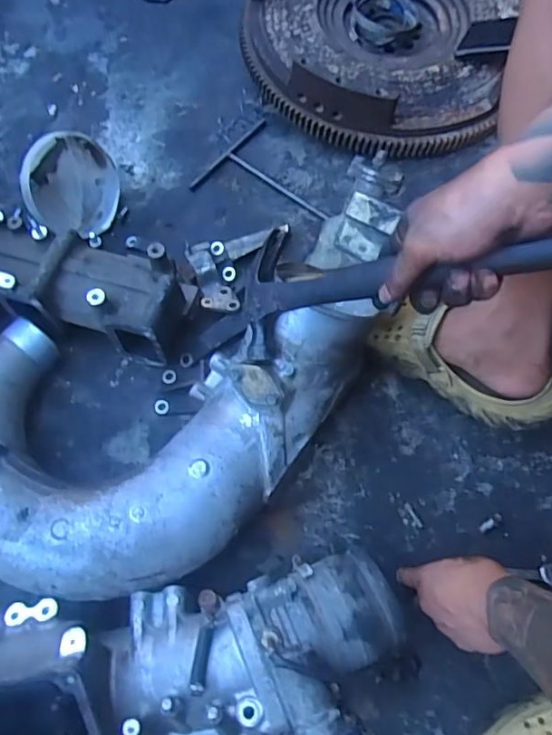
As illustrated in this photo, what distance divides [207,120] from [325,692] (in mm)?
821

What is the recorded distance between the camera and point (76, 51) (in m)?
0.906

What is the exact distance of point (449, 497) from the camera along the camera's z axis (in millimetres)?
673

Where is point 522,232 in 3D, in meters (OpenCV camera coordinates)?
(0.164, -0.091, 0.367)

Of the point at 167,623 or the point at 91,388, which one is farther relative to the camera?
the point at 91,388

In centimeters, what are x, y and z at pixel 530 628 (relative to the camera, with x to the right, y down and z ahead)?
(19.0, 19.6, 41.7)

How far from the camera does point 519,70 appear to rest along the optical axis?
412 mm

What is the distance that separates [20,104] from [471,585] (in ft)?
3.140

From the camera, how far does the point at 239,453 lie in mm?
564

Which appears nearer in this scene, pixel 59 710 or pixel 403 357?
pixel 59 710

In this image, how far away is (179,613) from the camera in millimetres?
514

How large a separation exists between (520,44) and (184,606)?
559mm

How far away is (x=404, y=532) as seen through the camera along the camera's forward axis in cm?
65.7

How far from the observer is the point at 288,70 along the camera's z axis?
79.3 centimetres

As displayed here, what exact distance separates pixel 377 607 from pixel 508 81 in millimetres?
459

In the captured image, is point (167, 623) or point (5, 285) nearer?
point (167, 623)

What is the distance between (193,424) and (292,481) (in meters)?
0.168

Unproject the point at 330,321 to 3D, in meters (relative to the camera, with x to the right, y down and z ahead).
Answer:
(0.054, -0.046, 0.539)

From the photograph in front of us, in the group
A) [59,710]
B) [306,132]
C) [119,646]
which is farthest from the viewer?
[306,132]

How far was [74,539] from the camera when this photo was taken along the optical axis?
0.503 metres

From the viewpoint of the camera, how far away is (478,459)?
2.263 ft

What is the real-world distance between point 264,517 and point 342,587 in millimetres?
166

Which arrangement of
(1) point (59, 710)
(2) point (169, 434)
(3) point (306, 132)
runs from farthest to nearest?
(3) point (306, 132) > (2) point (169, 434) > (1) point (59, 710)
